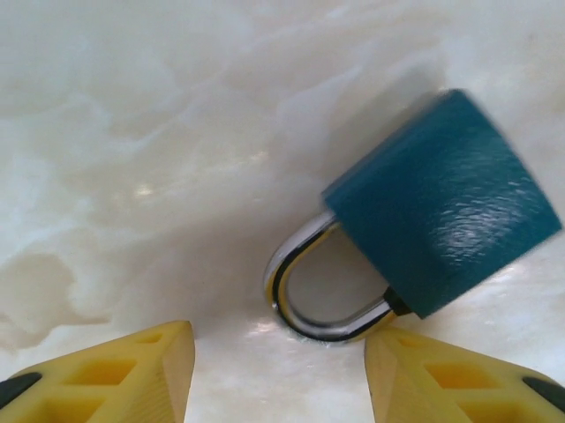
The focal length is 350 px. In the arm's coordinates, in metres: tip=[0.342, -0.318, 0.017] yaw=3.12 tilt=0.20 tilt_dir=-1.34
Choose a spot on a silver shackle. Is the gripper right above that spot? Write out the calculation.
Silver shackle: at (305, 290)
Going straight down, the gripper lands at: (279, 336)
Error right in the image ~ 0.007 m
Error up in the image ~ 0.014 m
Image right, in the arm's axes = (cos(yaw), sin(yaw)) = (cos(3.12), sin(3.12)) = (-1.000, 0.022)
Image up, in the arm's axes = (-sin(yaw), cos(yaw)) = (-0.022, -1.000)
Move = error right * image right + error up * image up = 0.007 * (-1.000, 0.022) + 0.014 * (-0.022, -1.000) = (-0.007, -0.014) m
New position = tip + move = (0.342, -0.318) + (-0.007, -0.014) = (0.335, -0.332) m
Length of the move = sqrt((-0.007)**2 + (-0.014)**2) = 0.016 m
Lined up (within 0.02 m)? 0.016 < 0.02, so yes
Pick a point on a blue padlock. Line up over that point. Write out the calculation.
Blue padlock: at (442, 207)
Going straight down, the gripper lands at: (279, 336)
Error right in the image ~ 0.032 m
Error up in the image ~ 0.041 m
Image right, in the arm's axes = (cos(yaw), sin(yaw)) = (cos(3.12), sin(3.12)) = (-1.000, 0.022)
Image up, in the arm's axes = (-sin(yaw), cos(yaw)) = (-0.022, -1.000)
Move = error right * image right + error up * image up = 0.032 * (-1.000, 0.022) + 0.041 * (-0.022, -1.000) = (-0.033, -0.040) m
New position = tip + move = (0.342, -0.318) + (-0.033, -0.040) = (0.309, -0.358) m
Length of the move = sqrt((-0.033)**2 + (-0.040)**2) = 0.052 m
Lined up before moving (within 0.02 m)? 0.052 >= 0.02, so no
